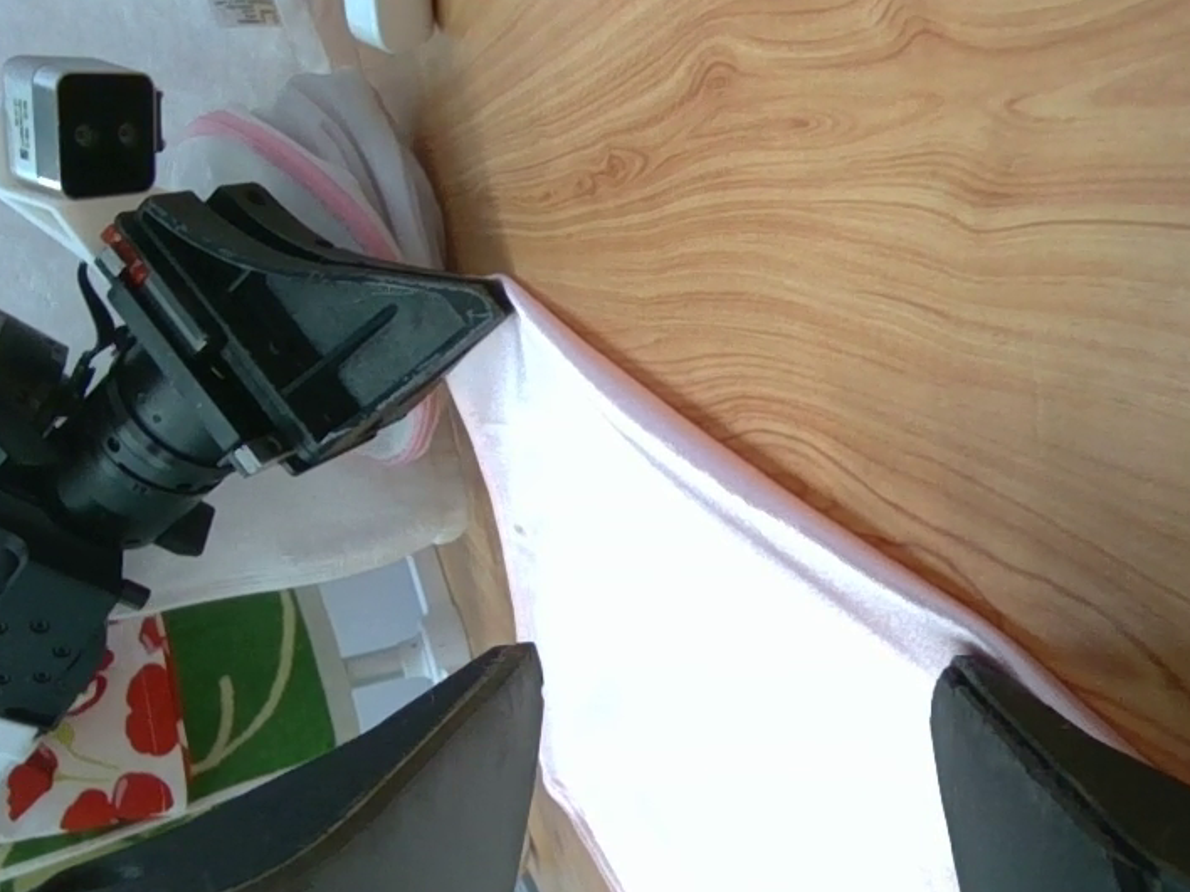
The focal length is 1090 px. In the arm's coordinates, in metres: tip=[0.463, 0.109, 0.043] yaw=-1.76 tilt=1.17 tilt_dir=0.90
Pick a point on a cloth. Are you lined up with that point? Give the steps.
Cloth: at (750, 645)
Spot straight below the gripper: (903, 621)
Error right in the image ≈ -0.062 m
Error up in the image ≈ -0.038 m
Image right, in the arm's axes = (cos(yaw), sin(yaw)) = (cos(-1.76), sin(-1.76)) = (-0.188, -0.982)
Image up, in the arm's axes = (-sin(yaw), cos(yaw)) = (0.982, -0.188)
Move = error right · image right + error up · image up = -0.062 · (-0.188, -0.982) + (-0.038) · (0.982, -0.188) = (-0.026, 0.068) m
Target = tip + move = (0.463, 0.109) + (-0.026, 0.068) = (0.437, 0.177) m
Length of the move = √((-0.026)² + 0.068²) = 0.073 m
Lined up (within 0.02 m)? 0.073 ≥ 0.02, so no
